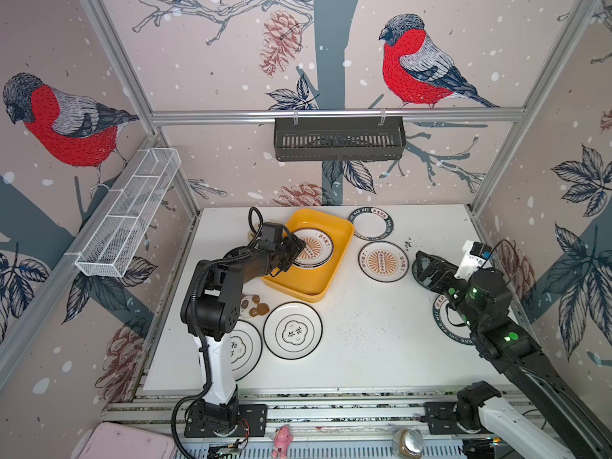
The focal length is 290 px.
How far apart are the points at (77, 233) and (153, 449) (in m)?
0.531
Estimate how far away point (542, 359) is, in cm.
50.4
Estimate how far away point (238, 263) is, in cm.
62.6
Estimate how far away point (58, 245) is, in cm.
65.4
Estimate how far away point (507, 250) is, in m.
1.066
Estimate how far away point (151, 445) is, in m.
0.693
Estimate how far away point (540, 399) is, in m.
0.475
